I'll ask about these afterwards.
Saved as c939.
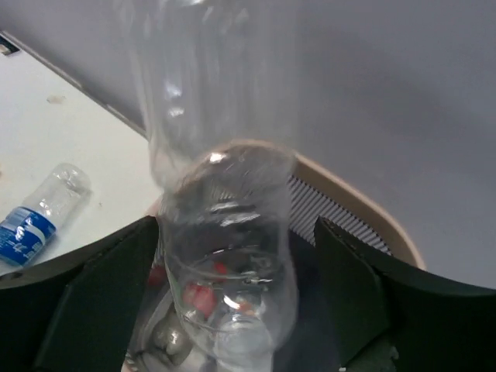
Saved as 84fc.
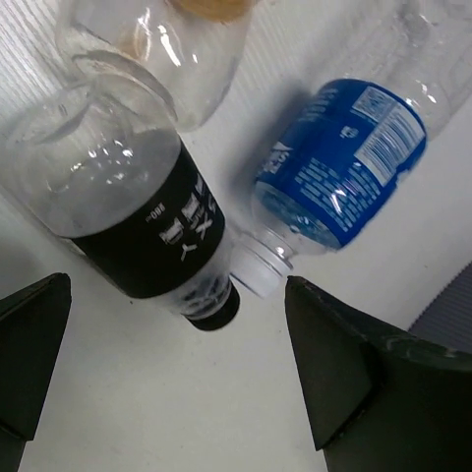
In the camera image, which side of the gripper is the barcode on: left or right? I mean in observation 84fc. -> right
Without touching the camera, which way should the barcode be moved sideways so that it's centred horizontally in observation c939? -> right
